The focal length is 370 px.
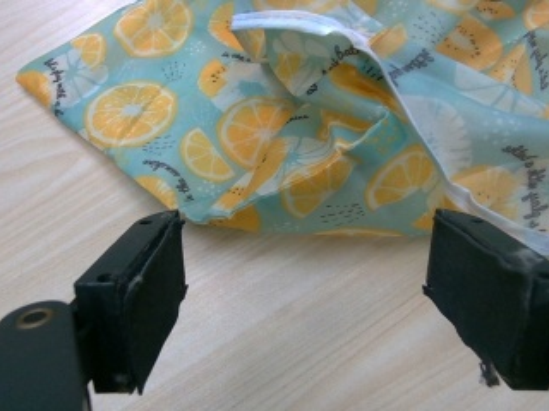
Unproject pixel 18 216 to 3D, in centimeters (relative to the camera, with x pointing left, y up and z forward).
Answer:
(13.7, -0.6, 19.9)

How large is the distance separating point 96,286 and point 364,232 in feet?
0.39

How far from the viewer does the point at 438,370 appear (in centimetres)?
14.9

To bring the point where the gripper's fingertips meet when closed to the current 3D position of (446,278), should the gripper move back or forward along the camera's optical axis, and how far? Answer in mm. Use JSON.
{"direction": "back", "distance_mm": 23}

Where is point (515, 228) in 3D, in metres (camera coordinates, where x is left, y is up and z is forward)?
(-0.078, -0.008, 0.119)

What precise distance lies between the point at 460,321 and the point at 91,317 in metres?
0.08

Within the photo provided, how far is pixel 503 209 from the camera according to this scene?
148mm

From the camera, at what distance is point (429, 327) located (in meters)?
0.16

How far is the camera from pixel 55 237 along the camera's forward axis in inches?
7.54

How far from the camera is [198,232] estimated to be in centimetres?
18.6

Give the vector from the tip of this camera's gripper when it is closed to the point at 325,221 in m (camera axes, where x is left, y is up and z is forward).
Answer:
(-0.011, 0.001, 0.043)

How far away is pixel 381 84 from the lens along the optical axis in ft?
0.45

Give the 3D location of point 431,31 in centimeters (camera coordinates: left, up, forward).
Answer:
(-8.4, 9.3, 19.8)

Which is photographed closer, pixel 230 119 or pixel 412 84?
pixel 412 84

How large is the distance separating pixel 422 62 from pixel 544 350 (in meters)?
0.10

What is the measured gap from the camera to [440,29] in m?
0.20

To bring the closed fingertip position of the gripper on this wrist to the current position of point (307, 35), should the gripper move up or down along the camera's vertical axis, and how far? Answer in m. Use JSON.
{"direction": "up", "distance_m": 0.072}

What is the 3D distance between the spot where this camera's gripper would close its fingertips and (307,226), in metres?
0.05

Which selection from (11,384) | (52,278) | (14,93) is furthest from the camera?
(14,93)

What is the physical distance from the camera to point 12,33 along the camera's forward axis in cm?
26.2

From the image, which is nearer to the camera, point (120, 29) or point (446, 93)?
point (446, 93)

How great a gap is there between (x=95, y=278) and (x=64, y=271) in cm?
13.8

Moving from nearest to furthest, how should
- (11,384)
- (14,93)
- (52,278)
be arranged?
(11,384)
(52,278)
(14,93)

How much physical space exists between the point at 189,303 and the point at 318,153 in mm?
90

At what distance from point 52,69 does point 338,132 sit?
0.20 meters

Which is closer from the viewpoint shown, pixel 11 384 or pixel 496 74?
pixel 11 384

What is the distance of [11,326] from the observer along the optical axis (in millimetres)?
62
